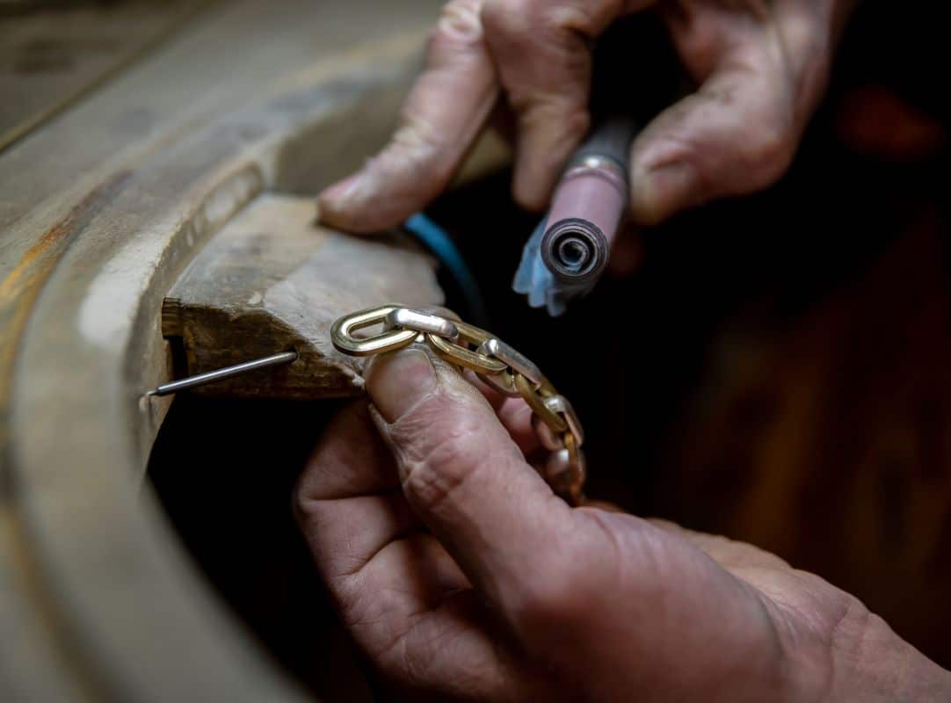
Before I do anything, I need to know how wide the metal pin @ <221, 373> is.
Best guess: 0.2 cm.
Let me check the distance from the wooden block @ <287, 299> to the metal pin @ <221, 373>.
My estimate is 2.3 cm.
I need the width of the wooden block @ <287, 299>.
5.8 cm wide.
